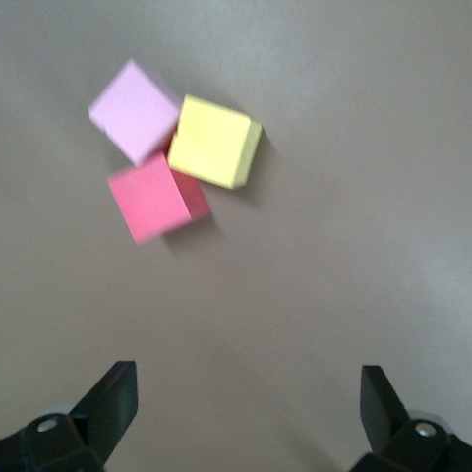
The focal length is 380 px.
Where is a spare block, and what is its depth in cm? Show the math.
Position in the image: (180, 153)
Edge pixels: (203, 180), (225, 107)
Size in the image = √((225 - 203)² + (180 - 107)²) = 76 px
True size ≈ 6.3 cm
Distance from the camera = focal length · true size / size in the image = 380 · 6.3 / 76 = 31.5 cm
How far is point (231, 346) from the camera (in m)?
0.425
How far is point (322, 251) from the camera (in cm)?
39.3
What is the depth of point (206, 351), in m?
0.429
